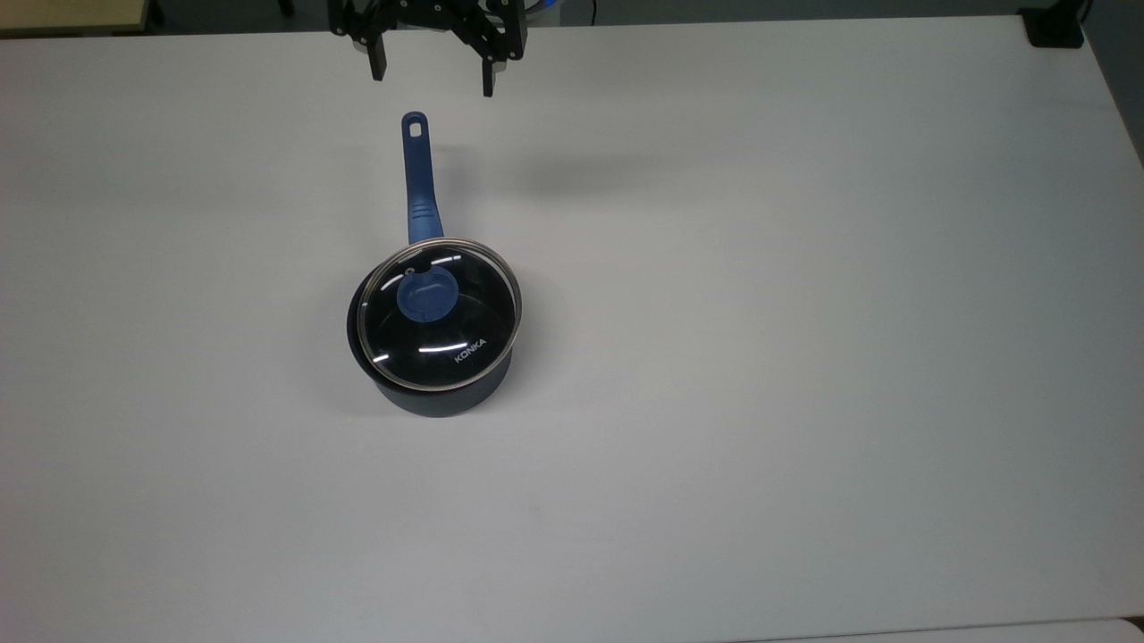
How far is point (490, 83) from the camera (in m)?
0.655
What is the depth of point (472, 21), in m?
0.616
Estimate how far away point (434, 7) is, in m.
0.582
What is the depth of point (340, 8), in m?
0.603
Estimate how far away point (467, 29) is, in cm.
60.0
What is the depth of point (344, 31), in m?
0.621
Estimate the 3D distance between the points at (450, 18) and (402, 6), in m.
0.036
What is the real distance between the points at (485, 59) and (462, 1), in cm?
5.2
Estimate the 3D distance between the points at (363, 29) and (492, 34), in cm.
9.9
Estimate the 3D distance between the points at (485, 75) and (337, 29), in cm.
11.9
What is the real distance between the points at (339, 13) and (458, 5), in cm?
9.6
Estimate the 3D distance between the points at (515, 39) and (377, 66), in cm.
12.4
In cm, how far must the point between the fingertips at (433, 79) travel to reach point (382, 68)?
4.3
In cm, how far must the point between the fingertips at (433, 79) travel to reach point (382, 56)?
4.5
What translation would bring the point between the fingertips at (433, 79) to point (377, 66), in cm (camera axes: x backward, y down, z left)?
1.7, -0.6, 4.3
